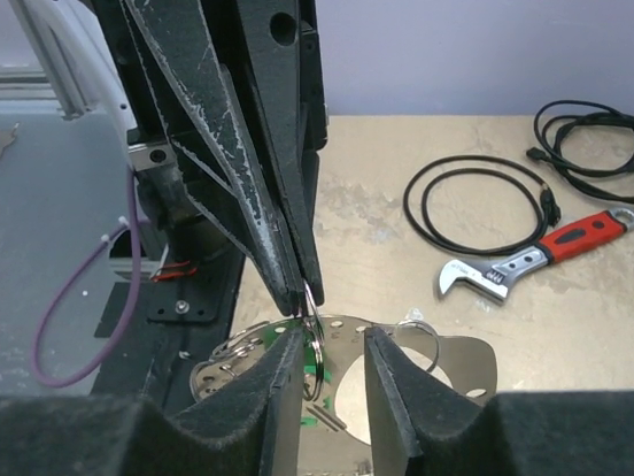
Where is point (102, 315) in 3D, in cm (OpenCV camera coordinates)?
(-21.3, 7.7, 50.7)

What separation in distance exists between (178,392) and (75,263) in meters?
0.206

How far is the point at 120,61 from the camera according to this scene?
168mm

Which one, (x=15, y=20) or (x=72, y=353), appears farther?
(x=15, y=20)

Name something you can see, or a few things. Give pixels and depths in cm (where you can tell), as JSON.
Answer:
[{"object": "keyring", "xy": [435, 360]}, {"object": "tiny metal keys", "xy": [318, 363]}, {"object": "small wire ring", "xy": [310, 305]}, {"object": "red-handled adjustable wrench", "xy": [540, 255], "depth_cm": 51.4}]

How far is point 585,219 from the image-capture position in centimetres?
54.2

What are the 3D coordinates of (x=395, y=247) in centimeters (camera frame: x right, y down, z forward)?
(8.8, 1.1, 55.1)

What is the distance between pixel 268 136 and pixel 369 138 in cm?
55.7

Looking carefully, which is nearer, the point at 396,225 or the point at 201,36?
the point at 201,36

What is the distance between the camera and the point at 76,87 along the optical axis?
0.739 metres

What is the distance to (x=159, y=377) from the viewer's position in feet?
1.513

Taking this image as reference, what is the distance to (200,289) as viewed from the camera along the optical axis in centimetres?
51.4

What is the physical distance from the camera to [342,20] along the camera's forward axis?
640 mm

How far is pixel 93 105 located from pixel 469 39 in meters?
0.555

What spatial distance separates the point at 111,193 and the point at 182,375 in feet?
0.915

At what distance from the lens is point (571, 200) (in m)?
0.576

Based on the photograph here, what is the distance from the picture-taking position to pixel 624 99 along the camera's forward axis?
69.3cm

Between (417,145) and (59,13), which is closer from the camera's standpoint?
(59,13)
